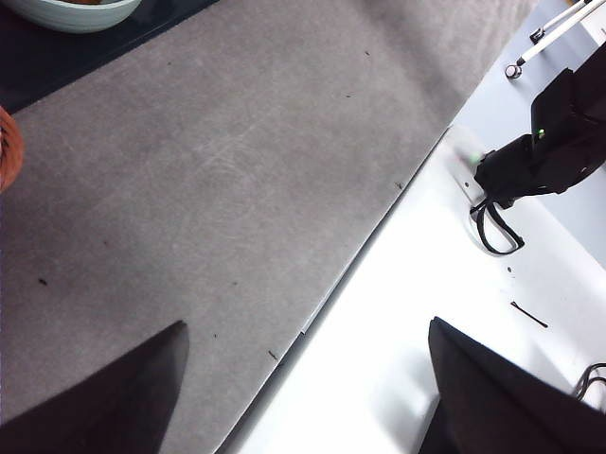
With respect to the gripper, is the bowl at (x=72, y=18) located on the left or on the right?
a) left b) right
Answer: a) left
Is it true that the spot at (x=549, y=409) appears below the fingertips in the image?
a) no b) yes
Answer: b) yes
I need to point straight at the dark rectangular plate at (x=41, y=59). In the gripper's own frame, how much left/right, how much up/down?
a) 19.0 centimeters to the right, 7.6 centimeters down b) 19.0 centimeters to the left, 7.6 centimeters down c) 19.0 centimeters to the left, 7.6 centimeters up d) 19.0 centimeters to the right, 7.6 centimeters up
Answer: c) 19.0 centimeters to the left, 7.6 centimeters up
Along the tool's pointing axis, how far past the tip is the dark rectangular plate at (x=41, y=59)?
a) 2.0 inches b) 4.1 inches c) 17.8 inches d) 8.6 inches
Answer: d) 8.6 inches
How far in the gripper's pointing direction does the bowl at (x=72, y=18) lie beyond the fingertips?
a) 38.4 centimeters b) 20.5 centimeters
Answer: b) 20.5 centimeters
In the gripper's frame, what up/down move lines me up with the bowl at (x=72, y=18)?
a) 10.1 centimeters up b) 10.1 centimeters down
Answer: a) 10.1 centimeters up
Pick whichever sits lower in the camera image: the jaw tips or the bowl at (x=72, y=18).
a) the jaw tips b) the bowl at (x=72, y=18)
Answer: a) the jaw tips
